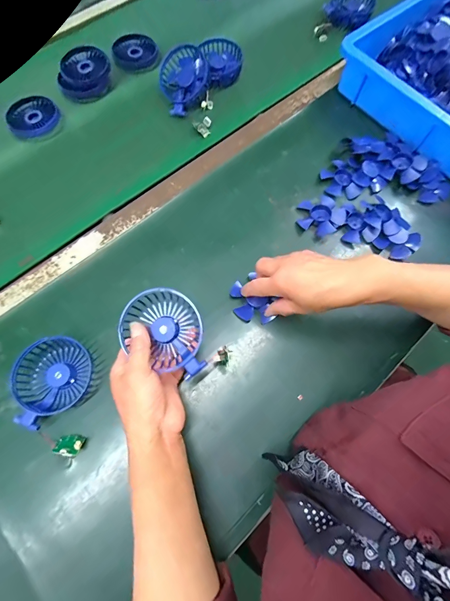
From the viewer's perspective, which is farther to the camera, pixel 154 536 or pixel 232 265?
pixel 232 265

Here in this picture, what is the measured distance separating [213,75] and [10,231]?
1.439 feet

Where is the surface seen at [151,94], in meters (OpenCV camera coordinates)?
(-0.132, -0.368, 0.536)

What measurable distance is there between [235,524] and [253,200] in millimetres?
419

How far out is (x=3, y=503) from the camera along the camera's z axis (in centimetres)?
32.8

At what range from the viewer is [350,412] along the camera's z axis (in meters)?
0.296

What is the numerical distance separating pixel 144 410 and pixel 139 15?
0.840 meters

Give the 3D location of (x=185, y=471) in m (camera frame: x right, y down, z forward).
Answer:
(-0.040, 0.172, 0.303)

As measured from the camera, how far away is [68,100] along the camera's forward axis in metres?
0.541

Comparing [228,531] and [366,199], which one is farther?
[366,199]

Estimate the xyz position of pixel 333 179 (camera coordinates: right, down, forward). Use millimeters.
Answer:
(176, -196, 486)

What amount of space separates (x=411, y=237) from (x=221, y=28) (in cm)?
65.5

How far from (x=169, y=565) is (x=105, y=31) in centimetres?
93.9

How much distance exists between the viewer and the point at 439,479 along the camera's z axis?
21.0cm

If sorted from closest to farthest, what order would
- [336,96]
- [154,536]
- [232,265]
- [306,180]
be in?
[154,536], [232,265], [306,180], [336,96]

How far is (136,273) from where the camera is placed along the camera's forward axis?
16.86 inches

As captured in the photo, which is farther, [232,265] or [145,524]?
[232,265]

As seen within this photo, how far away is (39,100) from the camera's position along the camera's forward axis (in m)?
0.520

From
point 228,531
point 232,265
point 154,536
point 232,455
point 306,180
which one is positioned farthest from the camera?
point 306,180

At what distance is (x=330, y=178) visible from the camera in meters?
0.487

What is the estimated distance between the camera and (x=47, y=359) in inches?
14.77

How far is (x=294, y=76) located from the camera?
699mm

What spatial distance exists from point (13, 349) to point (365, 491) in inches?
16.35
